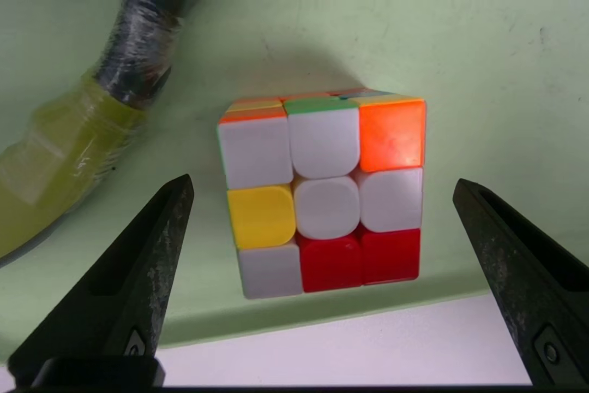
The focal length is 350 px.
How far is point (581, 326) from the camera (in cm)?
6.6
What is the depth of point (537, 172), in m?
0.164
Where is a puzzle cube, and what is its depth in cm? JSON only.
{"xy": [323, 191], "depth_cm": 9.6}
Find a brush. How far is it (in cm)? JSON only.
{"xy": [49, 163], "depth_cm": 11.2}
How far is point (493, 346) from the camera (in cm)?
20.4
